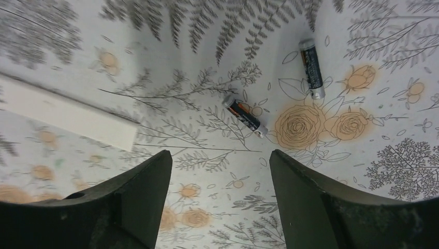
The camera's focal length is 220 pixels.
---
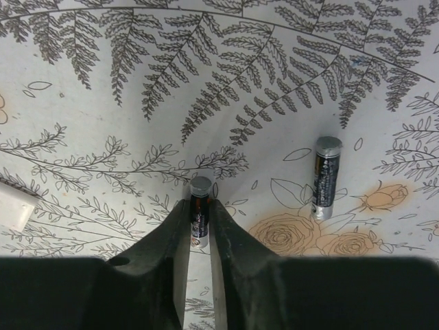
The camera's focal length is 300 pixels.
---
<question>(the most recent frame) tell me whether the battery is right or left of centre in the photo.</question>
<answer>right</answer>
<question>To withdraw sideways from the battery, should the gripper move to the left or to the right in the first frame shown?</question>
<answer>left</answer>
